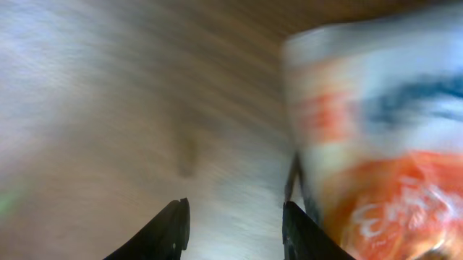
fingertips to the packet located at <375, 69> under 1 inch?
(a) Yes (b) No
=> (b)
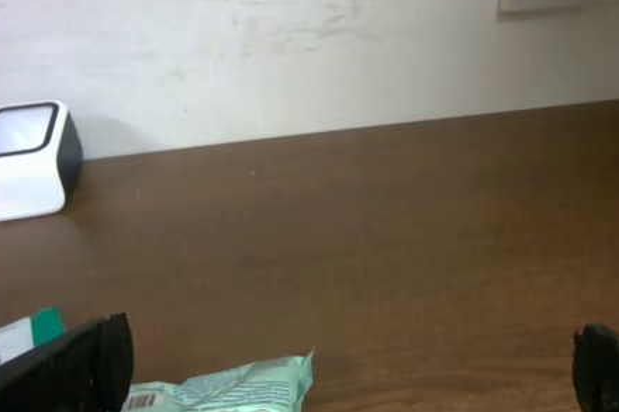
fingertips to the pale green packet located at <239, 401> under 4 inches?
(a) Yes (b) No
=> (b)
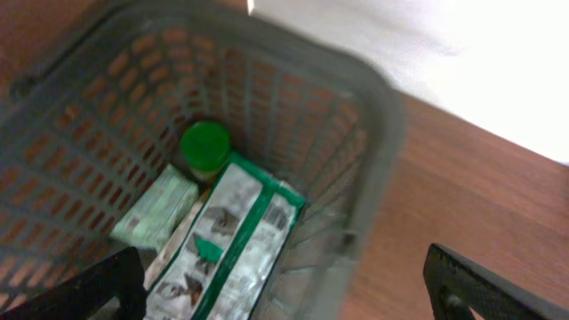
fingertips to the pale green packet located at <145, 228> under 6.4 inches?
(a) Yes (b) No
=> (b)
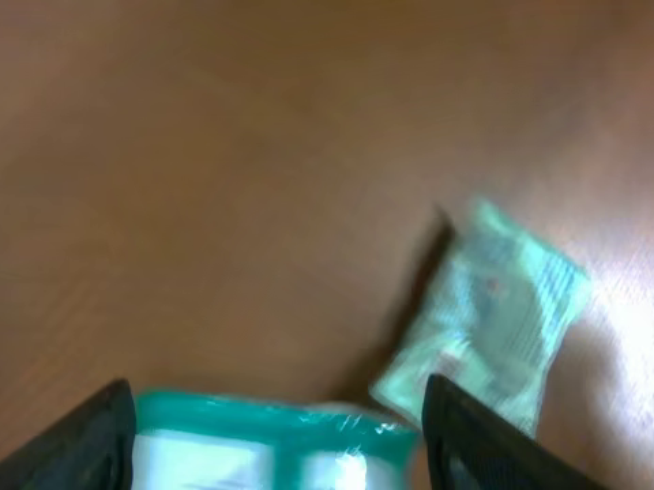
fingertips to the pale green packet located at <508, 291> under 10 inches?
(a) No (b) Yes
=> (b)
